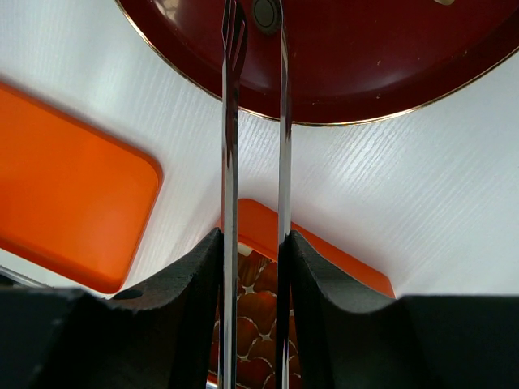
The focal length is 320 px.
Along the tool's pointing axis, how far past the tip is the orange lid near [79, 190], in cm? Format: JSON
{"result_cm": 11.3}
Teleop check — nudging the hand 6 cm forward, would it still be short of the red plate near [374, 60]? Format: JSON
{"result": true}
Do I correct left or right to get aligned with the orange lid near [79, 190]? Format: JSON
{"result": "left"}
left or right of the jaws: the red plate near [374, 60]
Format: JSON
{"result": "right"}
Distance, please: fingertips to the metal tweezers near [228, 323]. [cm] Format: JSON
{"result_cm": 4.3}
